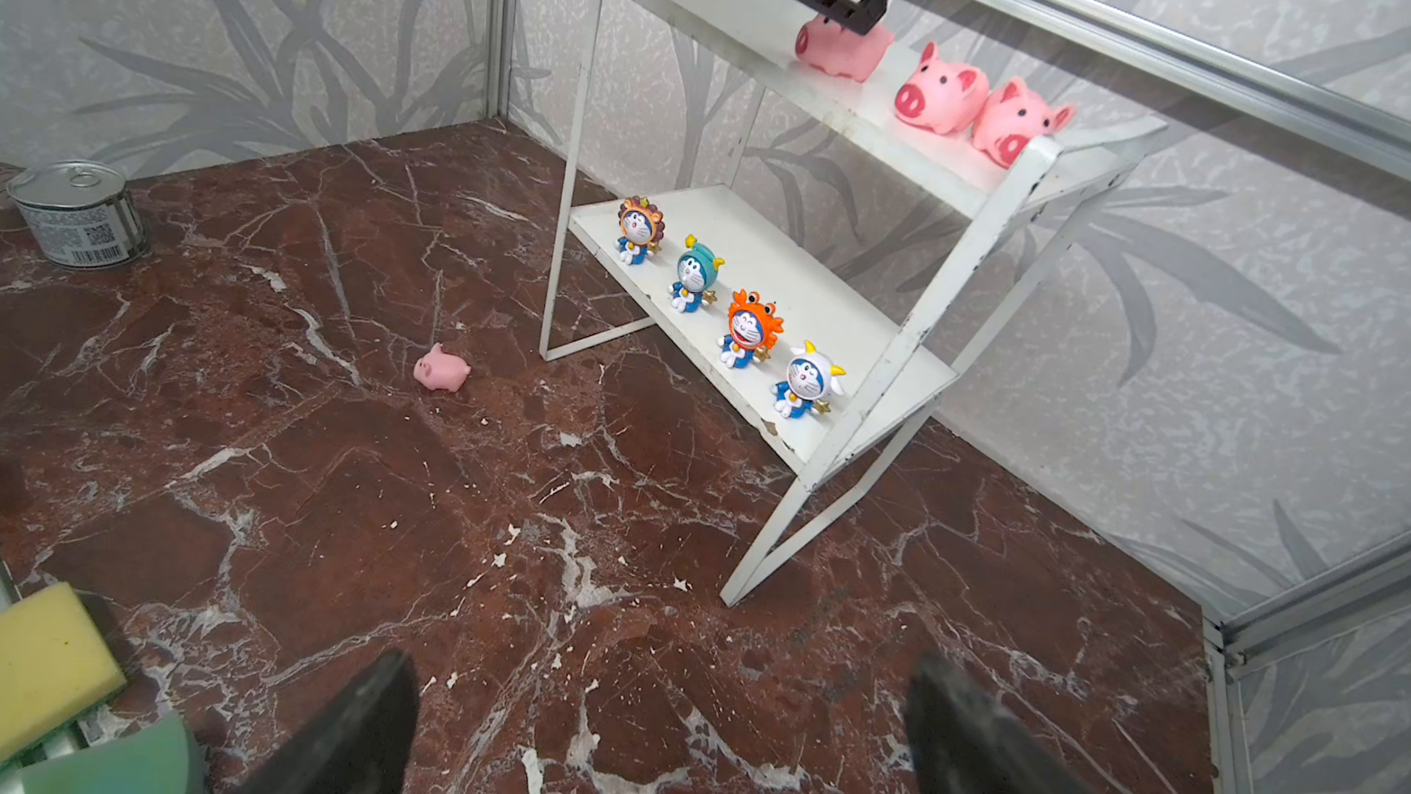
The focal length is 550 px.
Query: Would a leftward swipe starting at the pig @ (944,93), as seen by the camera, head toward the yellow sponge? Answer in JSON.
Result: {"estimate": "yes"}
Query: Scanning the photo from its left edge to its right, does the centre come after or before the yellow sponge? Answer in JSON.
Result: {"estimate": "after"}
Query: If this photo were cut into a left photo and a right photo, which one, right or left, would the pig mostly fit into? Answer in JSON.
Result: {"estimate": "right"}
Query: If the robot collected items in top-down order as shown in the photo, which of the yellow sponge or the pig would be collected earlier? Answer in JSON.
Result: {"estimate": "the pig"}
Query: Scrolling through this picture from its lower end, which of the pig or the yellow sponge do you come across first? Answer in JSON.
Result: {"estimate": "the yellow sponge"}
